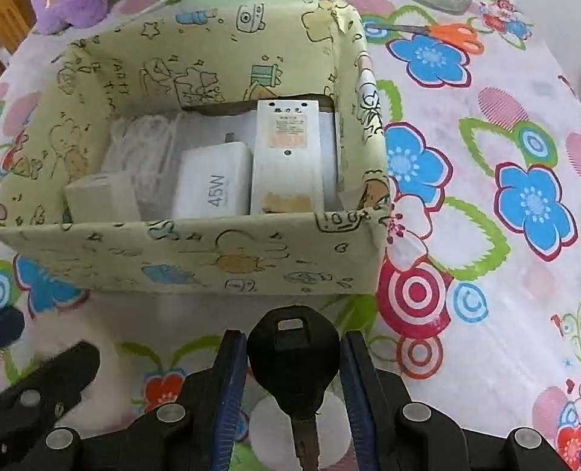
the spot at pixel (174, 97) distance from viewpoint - 0.259 meters.
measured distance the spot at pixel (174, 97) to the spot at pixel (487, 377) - 0.293 meters.
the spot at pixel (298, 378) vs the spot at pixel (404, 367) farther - The spot at pixel (404, 367).
